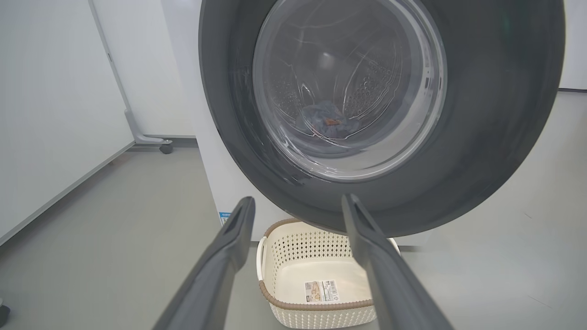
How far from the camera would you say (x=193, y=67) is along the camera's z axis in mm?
383

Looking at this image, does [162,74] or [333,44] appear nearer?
[333,44]

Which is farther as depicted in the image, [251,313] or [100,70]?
[100,70]

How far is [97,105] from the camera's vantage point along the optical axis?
2.855 feet

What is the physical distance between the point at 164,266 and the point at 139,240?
0.378 feet

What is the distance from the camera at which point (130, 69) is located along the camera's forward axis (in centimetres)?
92.7

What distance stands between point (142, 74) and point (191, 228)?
74.4cm

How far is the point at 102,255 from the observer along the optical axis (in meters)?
0.530

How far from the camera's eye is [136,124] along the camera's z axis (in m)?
1.064

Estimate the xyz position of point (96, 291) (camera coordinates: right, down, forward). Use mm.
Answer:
(-428, 253, 465)

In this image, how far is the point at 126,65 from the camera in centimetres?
91.7

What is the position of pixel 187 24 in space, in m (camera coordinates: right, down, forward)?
(-0.168, -0.237, 0.344)

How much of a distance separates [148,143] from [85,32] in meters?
0.471

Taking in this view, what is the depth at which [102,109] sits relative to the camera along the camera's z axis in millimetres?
895

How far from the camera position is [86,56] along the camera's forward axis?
0.796m

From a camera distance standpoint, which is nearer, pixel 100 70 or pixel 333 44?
pixel 333 44

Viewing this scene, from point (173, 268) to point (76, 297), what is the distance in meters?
0.192

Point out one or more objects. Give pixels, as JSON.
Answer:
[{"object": "cream basket", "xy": [321, 316]}]
